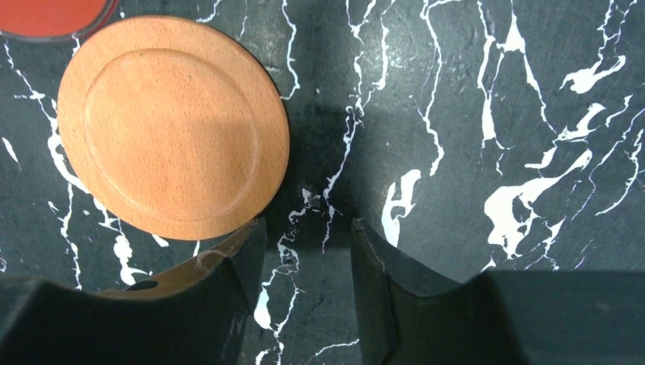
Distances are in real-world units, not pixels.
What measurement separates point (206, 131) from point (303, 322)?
0.364 feet

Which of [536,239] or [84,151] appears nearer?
[84,151]

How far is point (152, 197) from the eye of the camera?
13.9 cm

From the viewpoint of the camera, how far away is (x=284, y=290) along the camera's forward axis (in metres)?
0.167

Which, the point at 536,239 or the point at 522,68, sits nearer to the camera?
the point at 522,68

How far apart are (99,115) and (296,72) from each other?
77 mm

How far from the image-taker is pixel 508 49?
12.4cm

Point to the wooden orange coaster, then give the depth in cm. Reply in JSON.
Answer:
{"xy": [171, 125], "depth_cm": 12.7}

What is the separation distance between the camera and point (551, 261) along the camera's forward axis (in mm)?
161

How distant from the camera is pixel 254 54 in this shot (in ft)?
0.407

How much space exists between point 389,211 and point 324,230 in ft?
0.102

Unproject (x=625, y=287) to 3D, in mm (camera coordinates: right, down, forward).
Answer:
(31, 10, 33)

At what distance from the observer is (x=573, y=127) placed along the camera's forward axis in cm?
13.6

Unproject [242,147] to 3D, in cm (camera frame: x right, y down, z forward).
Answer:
(-3.2, -1.6, 13.2)

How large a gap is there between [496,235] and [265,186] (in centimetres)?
11.0

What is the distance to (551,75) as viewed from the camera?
0.419 ft

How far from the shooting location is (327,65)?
0.126m
